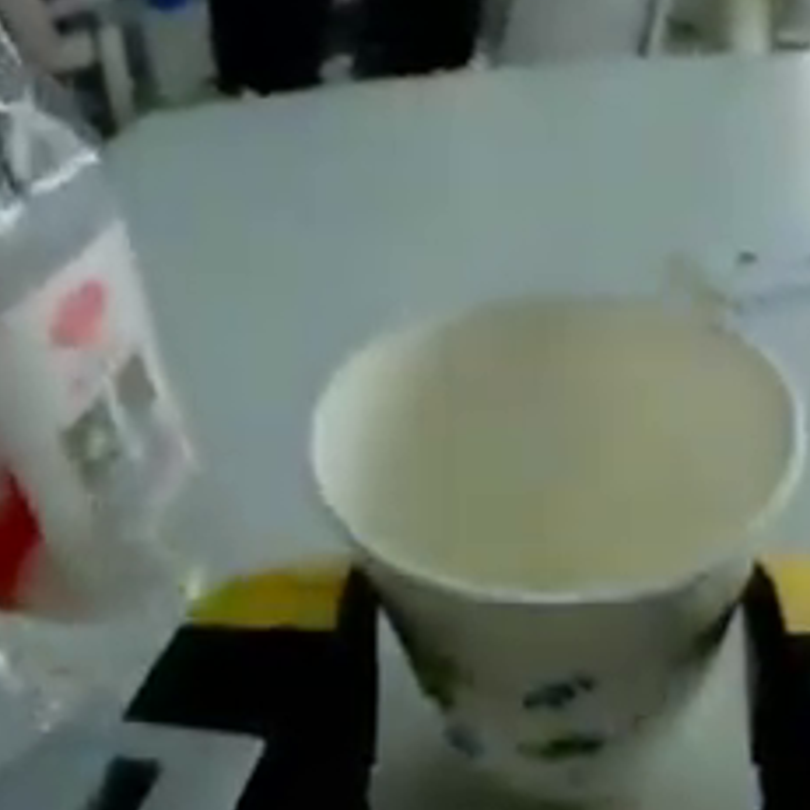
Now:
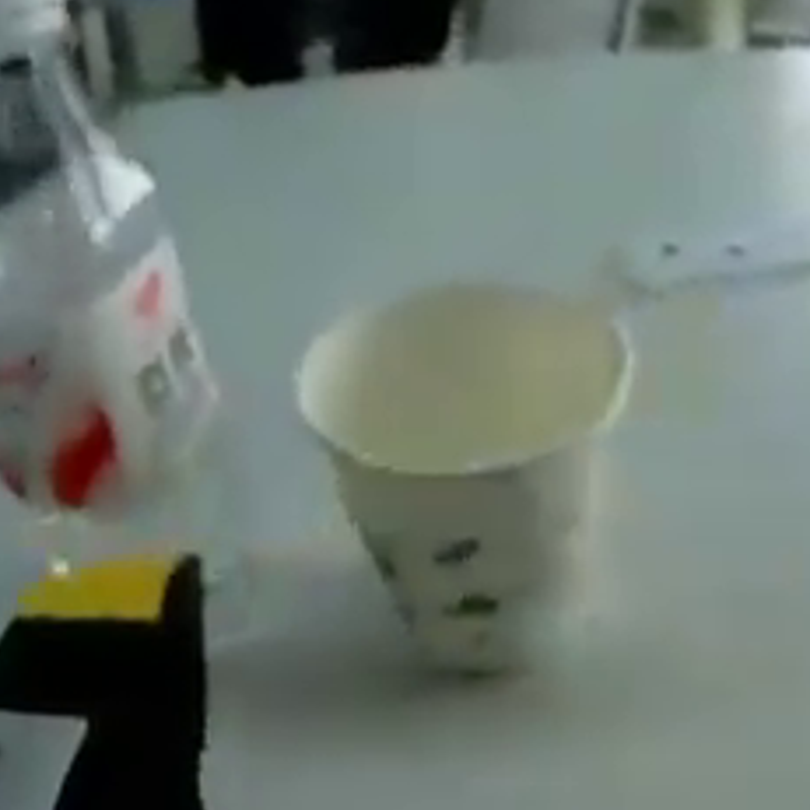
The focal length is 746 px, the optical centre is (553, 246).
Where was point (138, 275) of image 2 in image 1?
[64, 282]
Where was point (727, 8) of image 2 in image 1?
[752, 15]
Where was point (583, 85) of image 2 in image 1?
[611, 91]
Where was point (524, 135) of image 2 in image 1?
[561, 137]
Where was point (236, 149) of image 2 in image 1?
[250, 157]
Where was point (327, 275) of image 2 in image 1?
[348, 290]
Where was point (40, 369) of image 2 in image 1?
out of view
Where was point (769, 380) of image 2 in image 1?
out of view
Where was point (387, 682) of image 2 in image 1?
out of view
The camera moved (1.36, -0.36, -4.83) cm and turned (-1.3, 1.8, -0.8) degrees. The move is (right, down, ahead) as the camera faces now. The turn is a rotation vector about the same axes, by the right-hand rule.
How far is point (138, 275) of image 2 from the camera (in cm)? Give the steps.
Match in image 1: (64, 282)
Lens distortion: too large to triangulate
Estimated depth ~ 13.4 cm
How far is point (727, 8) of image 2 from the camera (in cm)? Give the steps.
Match in image 1: (752, 15)
Lens distortion: too large to triangulate
Estimated depth ~ 341.9 cm
